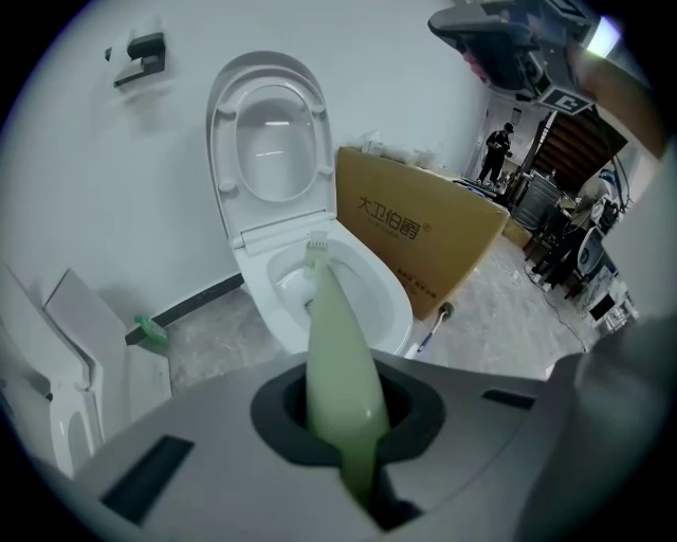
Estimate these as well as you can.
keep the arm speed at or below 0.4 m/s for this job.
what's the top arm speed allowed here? the arm can go up to 0.4 m/s.
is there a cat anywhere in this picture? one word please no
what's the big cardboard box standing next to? the open white toilet
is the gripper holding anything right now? it doesn't seem to be holding anything.
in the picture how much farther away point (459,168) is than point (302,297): It's 1.515m deeper.
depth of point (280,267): Maybe 0.456m.
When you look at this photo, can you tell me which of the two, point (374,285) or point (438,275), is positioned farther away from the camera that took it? Point (438,275), by depth.
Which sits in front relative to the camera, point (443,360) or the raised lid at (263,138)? The raised lid at (263,138), it seems.
